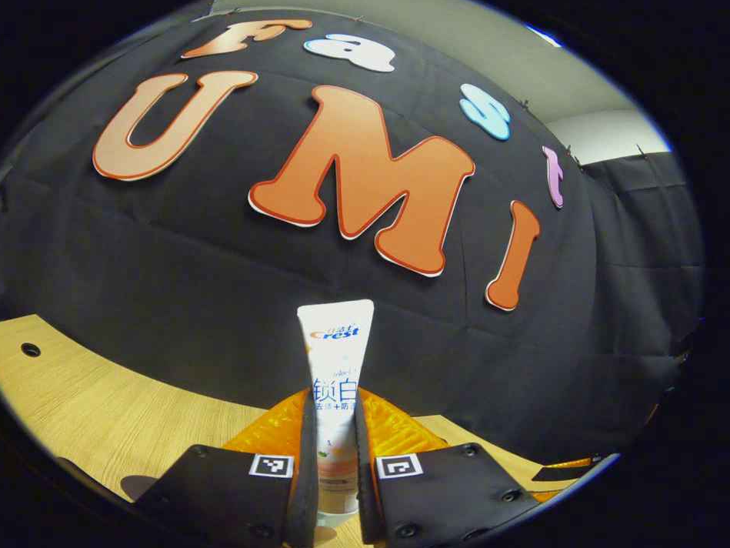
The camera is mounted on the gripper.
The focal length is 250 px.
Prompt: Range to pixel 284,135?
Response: I'd say 33.2 cm.

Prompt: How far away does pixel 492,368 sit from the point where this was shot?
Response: Roughly 67.1 cm.

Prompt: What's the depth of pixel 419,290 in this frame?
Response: 48.4 cm or so.

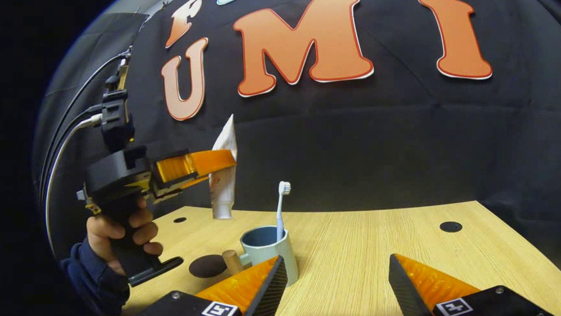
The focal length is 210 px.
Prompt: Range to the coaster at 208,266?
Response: I'd say 37.8 cm.

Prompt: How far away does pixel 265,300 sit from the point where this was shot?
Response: Roughly 8.7 cm.

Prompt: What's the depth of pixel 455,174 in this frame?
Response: 39.3 cm or so.

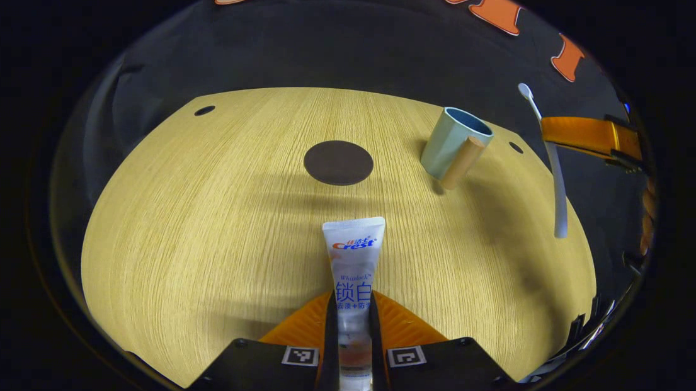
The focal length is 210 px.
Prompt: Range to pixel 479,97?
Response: I'd say 39.2 cm.

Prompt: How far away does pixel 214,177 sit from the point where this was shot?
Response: Roughly 21.2 cm.

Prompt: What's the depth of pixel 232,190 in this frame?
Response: 20.2 cm or so.

